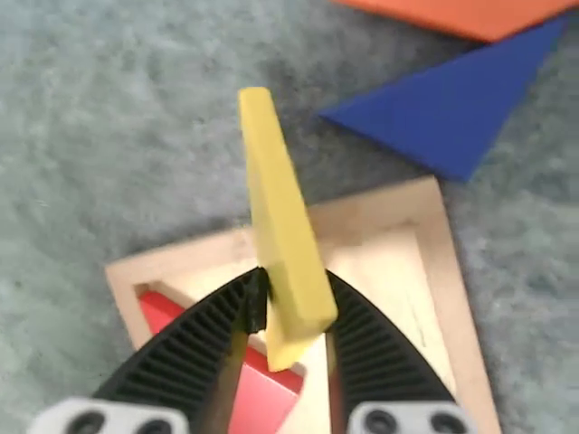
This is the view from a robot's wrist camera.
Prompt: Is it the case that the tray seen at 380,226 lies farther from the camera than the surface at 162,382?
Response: yes

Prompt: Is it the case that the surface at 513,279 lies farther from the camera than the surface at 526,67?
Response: yes

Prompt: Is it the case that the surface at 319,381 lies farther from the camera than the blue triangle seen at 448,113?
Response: yes

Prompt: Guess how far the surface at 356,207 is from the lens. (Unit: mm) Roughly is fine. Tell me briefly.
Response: I'd estimate 127 millimeters.

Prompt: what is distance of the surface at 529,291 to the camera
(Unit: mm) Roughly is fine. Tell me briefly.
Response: Estimated at 130 millimeters.

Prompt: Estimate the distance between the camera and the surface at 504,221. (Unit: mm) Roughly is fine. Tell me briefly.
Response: Maybe 127 millimeters.

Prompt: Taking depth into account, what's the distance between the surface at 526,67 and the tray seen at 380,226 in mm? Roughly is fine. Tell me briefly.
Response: I'd say 58 millimeters.

